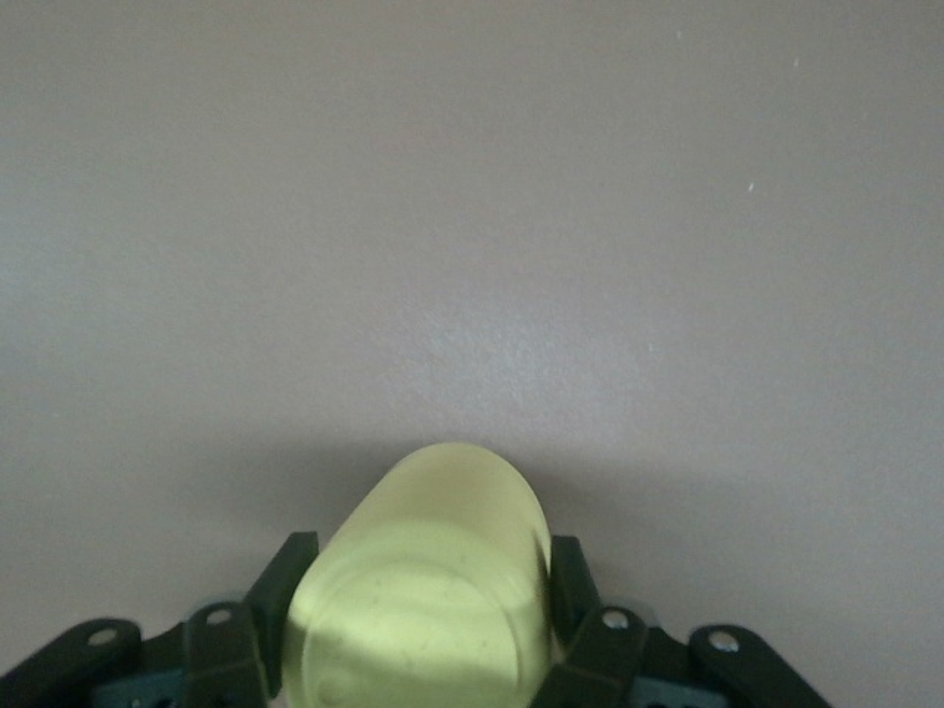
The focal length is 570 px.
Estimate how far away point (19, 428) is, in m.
0.21
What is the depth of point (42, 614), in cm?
20.6
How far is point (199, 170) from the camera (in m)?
0.22
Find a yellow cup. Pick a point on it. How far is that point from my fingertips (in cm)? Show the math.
Where the fingertips would meet: pixel (438, 564), depth ≈ 16.4 cm
Yellow cup: pixel (418, 611), depth ≈ 11.9 cm
Ahead = object depth − fingertip depth = 11.9 − 16.4 = -4.5 cm
Right of the fingertips ≈ -0.1 cm
Down from the fingertips ≈ -0.7 cm
Distance = √(ahead² + right² + down²) = √((-4.5)² + (-0.1)² + (-0.7)²) = 4.6 cm
